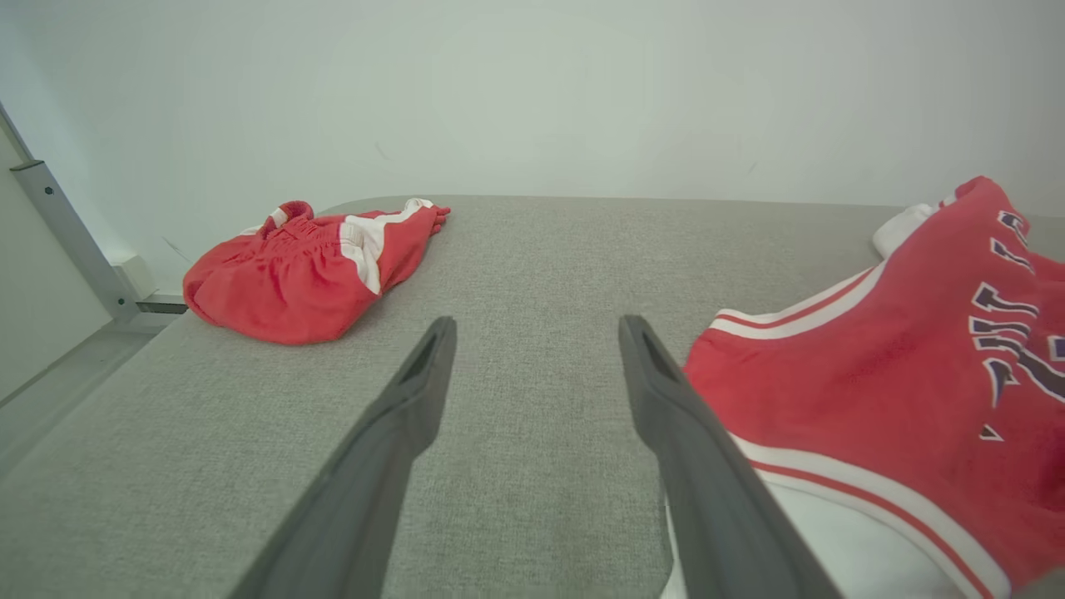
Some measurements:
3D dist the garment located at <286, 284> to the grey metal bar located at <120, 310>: 73.8 centimeters
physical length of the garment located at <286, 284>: 18.5 centimeters
